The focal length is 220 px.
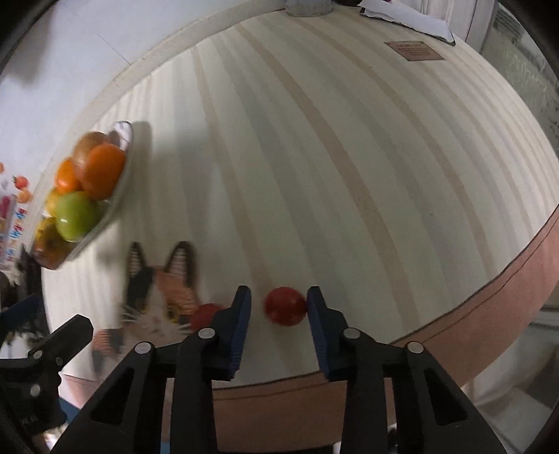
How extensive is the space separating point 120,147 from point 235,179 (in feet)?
0.612

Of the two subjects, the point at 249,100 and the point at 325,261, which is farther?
the point at 249,100

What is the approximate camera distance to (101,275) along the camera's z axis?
7.53 inches

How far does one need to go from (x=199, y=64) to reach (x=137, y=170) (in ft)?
0.579

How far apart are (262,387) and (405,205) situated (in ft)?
0.542

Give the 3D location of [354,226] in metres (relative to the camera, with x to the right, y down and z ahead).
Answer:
(0.050, -0.007, 0.136)

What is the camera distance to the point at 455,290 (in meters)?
0.110

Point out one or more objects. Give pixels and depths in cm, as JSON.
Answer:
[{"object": "desk", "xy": [349, 157], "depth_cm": 14.4}, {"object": "cat mat", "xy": [161, 300], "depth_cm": 16.3}, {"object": "red fruit", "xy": [286, 306], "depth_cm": 11.6}]

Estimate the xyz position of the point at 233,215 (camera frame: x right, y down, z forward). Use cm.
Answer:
(-3.3, -1.6, 15.8)

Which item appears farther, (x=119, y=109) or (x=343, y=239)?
(x=119, y=109)

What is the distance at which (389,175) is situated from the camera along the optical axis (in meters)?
0.135

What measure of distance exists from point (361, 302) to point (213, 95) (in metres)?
0.240

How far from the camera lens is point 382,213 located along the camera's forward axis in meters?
0.133

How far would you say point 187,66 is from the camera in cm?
22.3

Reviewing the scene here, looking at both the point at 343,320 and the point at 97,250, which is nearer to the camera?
the point at 343,320

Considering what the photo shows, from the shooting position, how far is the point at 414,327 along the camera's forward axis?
0.374 ft

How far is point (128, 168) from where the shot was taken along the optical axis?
0.559 feet

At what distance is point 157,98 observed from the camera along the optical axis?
222mm
